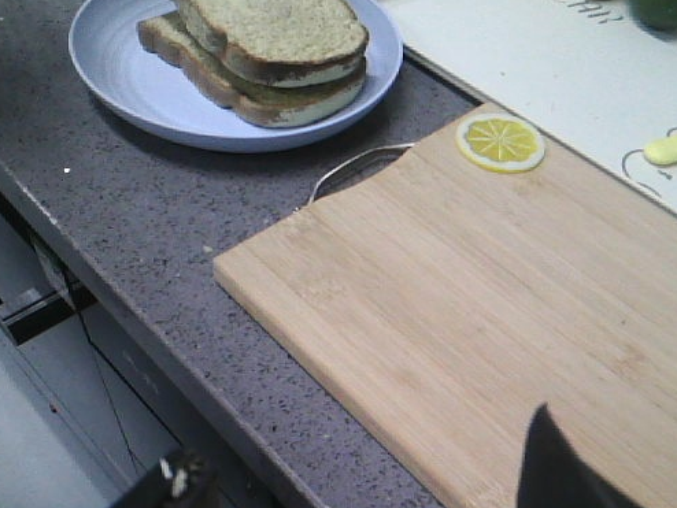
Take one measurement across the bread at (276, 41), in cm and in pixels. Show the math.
Real size ≈ 10.8 cm
Endpoints: (198, 41), (366, 41)
Size in the image = 366 − 198 = 168 px
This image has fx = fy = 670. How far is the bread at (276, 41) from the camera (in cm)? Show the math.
Distance = focal length × real size ÷ size in the image = 670 × 10.8 ÷ 168 = 43.1 cm
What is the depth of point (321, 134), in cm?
42.4
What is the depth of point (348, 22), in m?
0.454
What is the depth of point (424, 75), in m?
0.513
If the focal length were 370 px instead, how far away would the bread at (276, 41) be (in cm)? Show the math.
Distance = focal length × real size ÷ size in the image = 370 × 10.8 ÷ 168 = 23.8 cm
